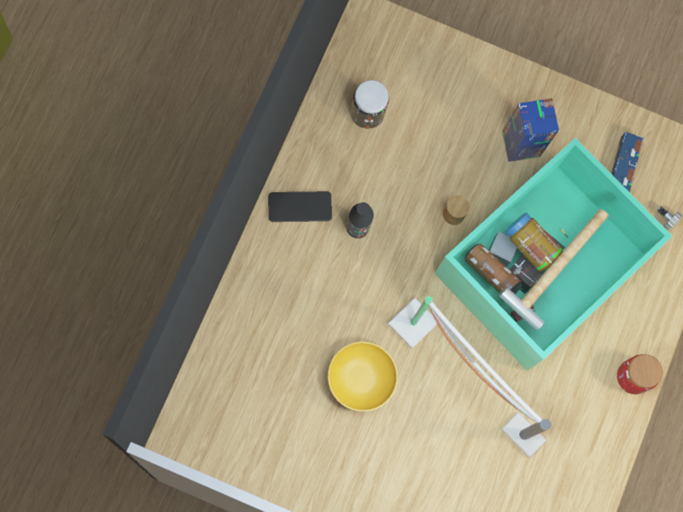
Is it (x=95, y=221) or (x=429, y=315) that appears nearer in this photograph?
(x=429, y=315)

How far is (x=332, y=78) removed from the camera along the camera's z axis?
3054mm

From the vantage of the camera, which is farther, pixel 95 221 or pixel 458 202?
pixel 95 221

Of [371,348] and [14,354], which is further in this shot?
[14,354]

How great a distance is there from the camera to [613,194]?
290.1 cm

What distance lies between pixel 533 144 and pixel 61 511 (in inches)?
61.58

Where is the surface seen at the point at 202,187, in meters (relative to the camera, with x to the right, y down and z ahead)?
(-0.387, -0.192, 3.663)

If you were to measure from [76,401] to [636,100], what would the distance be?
1.802 metres

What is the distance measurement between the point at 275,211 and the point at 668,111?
1.422 metres

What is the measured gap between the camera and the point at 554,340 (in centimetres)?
279.7

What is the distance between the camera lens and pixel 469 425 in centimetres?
289.0

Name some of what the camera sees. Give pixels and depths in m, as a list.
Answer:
- hammer (551, 274): 2.821 m
- bolt (668, 218): 2.997 m

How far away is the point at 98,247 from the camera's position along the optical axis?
360.5cm

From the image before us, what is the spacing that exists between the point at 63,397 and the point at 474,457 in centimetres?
121.2

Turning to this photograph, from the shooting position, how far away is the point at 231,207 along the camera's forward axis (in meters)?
2.578

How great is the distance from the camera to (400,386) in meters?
2.900

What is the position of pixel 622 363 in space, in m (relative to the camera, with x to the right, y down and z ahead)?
(0.625, 0.240, 2.917)

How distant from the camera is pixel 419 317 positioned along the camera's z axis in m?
2.824
